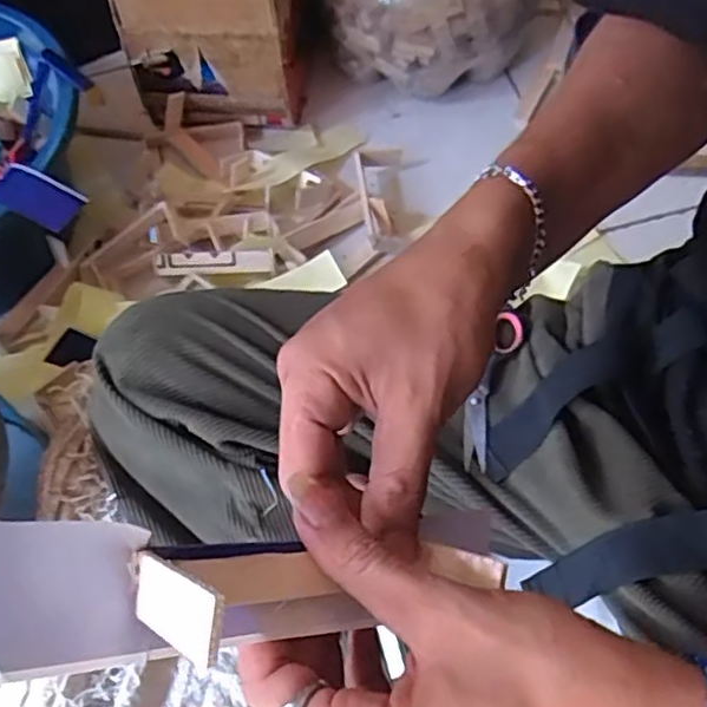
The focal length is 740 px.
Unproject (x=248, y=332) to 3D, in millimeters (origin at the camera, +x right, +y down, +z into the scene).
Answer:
(-73, -12, 509)

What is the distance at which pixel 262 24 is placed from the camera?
0.72 meters

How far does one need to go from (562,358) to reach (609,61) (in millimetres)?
188

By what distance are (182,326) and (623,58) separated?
30.0cm

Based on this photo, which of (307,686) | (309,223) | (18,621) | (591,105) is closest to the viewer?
(18,621)

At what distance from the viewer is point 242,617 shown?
0.22 meters

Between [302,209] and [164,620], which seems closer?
[164,620]

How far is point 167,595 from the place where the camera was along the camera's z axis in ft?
0.62

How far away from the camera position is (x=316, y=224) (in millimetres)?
740

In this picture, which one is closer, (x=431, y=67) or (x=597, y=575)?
(x=597, y=575)

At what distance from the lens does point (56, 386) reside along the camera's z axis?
2.173 feet

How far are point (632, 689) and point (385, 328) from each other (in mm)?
142

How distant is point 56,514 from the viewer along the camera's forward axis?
1.700ft

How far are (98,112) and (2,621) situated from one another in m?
0.79

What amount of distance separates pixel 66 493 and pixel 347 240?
36.9 centimetres

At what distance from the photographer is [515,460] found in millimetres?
488

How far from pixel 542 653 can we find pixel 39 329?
1.969ft

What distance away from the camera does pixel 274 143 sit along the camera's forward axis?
2.685ft

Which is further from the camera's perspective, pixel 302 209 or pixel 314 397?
pixel 302 209

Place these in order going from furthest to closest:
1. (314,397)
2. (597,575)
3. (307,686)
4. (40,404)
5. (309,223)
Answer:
1. (309,223)
2. (40,404)
3. (597,575)
4. (314,397)
5. (307,686)

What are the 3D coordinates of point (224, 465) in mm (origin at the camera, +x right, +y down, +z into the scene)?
(-85, 75, 479)

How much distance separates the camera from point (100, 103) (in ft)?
2.84

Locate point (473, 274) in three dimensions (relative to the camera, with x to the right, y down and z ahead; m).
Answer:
(0.045, -0.028, 0.287)
